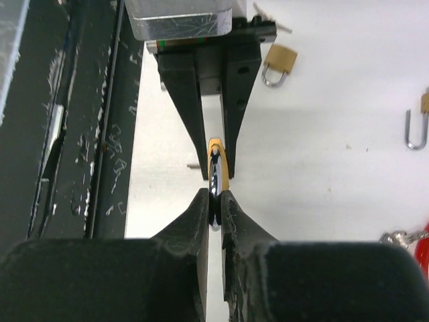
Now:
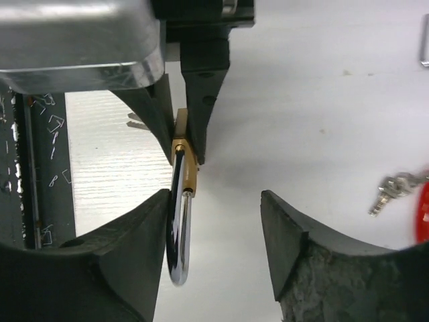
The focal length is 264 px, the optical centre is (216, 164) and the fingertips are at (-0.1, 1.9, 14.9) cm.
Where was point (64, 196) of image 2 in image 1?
[115, 224]
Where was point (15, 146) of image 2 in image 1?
[90, 179]
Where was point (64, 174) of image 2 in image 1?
[119, 205]
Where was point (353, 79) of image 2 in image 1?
[354, 152]
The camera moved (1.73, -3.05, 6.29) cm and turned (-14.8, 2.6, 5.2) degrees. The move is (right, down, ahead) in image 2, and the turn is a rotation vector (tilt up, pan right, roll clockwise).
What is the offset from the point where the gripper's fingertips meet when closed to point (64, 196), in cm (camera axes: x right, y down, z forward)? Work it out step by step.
Match in image 1: (115, 224)
Lens distortion: small
Corrected for the turn = (115, 224) rotated by (14.8, -2.6, -5.2) degrees = (107, 165)
Parallax in x = 107 - 64 = 43 px
Pixels from centre = 107 - 216 = -109 px
Depth = (focal length × move right - pixels from centre × move ahead) / parallax = (264 × 1.73 - (-109) × 6.29) / 43 = (456.72 - (-685.61)) / 43 = 1142.33 / 43 = 26.6 cm
Right of the camera ≈ -15.7 cm
Down from the camera ≈ 3.3 cm
From the fingertips = (right, down, depth) - fingertips = (-15.7, 3.3, 26.6) - (-0.1, 1.9, 14.9) = (-15.6, 1.4, 11.7) cm
Is that point where the fingertips would close? no
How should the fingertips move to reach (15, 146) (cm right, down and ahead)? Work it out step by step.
Match in image 1: (90, 179)
Lens distortion: small
Corrected for the turn = (90, 179) rotated by (14.8, -2.6, -5.2) degrees = (72, 122)
Parallax in x = 72 - 15 = 57 px
Pixels from centre = 72 - 216 = -144 px
Depth = (focal length × move right - pixels from centre × move ahead) / parallax = (264 × 1.73 - (-144) × 6.29) / 57 = (456.72 - (-905.76)) / 57 = 1362.48 / 57 = 23.9 cm
Right of the camera ≈ -18.5 cm
Down from the camera ≈ -1.6 cm
From the fingertips = (right, down, depth) - fingertips = (-18.5, -1.6, 23.9) - (-0.1, 1.9, 14.9) = (-18.4, -3.5, 9.0) cm
Is that point where the fingertips would close? no
